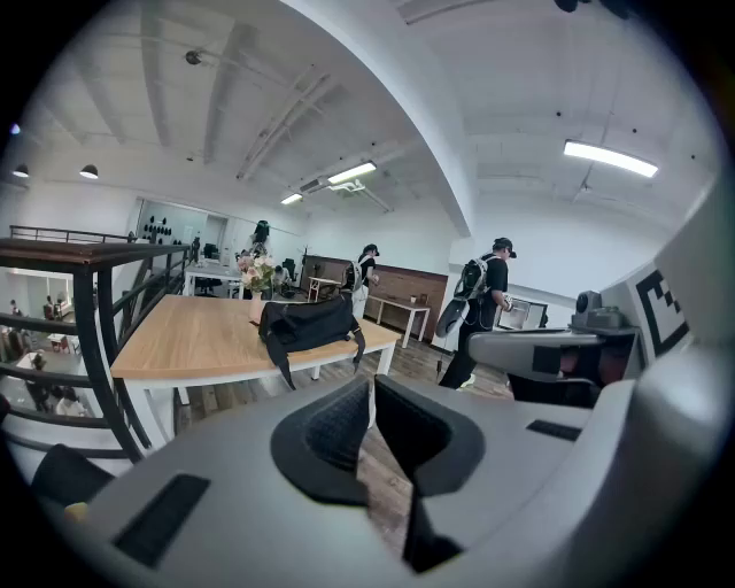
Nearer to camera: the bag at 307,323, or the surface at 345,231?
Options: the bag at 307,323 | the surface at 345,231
the bag at 307,323
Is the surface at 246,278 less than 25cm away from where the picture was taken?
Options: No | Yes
No
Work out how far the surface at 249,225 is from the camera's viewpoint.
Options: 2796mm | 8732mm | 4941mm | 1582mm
4941mm
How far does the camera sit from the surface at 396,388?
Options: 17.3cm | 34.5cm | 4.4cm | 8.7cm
8.7cm
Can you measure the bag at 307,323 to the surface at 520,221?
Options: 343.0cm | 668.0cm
343.0cm
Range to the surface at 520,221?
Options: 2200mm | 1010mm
2200mm
